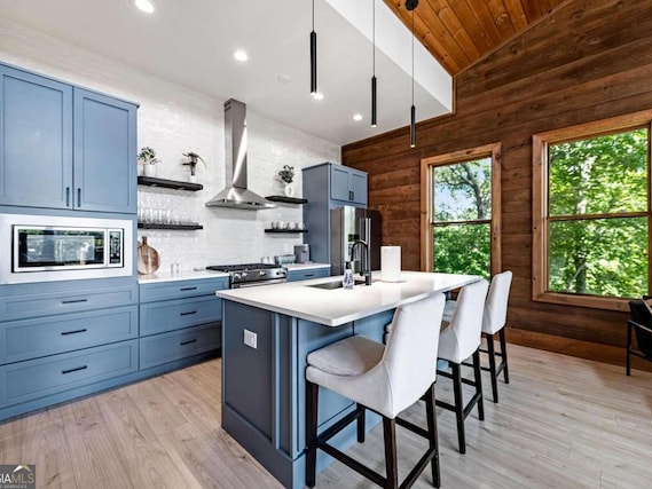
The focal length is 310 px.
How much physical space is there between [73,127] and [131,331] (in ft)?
5.56

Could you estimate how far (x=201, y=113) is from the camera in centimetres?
376

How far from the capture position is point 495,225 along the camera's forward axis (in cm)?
385

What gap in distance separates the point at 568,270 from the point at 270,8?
3.95 metres

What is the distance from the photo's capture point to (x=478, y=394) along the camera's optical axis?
6.78 ft

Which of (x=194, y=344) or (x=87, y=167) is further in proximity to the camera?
(x=194, y=344)

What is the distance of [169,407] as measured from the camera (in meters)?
2.30

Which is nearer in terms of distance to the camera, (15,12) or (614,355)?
(15,12)

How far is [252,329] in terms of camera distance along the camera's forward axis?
1.76 metres

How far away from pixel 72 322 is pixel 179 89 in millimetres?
2693

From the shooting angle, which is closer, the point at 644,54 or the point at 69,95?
the point at 69,95

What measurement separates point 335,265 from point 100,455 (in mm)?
3314

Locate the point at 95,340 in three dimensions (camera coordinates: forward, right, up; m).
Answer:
(2.47, -1.84, -0.77)

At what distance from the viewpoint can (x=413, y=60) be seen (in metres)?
3.37

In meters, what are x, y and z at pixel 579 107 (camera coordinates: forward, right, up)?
(3.27, 2.73, 1.48)

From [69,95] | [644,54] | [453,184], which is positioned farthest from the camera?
[453,184]

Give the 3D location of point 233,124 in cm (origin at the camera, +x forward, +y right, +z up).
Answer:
(388, -117, 152)

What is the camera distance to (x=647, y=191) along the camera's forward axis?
2.97m

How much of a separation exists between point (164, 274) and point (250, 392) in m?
1.98

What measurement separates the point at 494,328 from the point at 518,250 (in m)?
1.78

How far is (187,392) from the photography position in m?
2.54

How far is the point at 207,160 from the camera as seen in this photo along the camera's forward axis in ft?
12.5

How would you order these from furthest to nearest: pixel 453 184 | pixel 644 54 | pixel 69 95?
1. pixel 453 184
2. pixel 644 54
3. pixel 69 95
